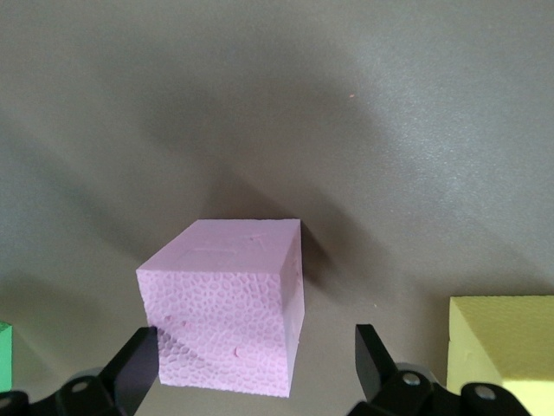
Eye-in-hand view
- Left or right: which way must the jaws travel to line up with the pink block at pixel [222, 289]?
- Left
